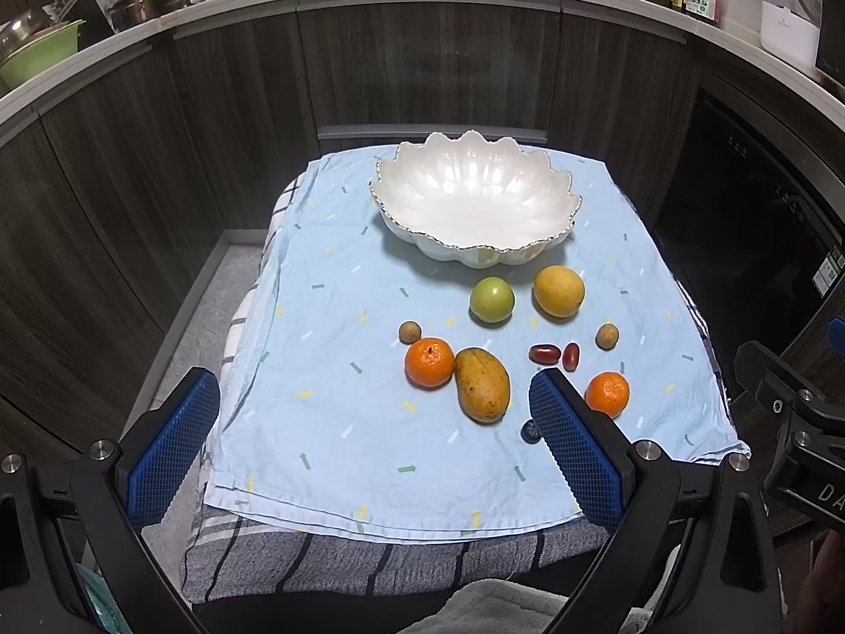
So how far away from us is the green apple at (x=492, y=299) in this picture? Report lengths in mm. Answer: It's about 376 millimeters away.
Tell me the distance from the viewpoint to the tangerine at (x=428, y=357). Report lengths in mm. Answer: 336 millimeters or so.
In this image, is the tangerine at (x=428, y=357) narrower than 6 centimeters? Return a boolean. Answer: true
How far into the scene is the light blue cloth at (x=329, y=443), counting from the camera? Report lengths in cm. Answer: 31.2 centimeters, roughly.
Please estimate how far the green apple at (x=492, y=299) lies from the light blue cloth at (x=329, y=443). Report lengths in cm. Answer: About 21.5 centimeters apart.
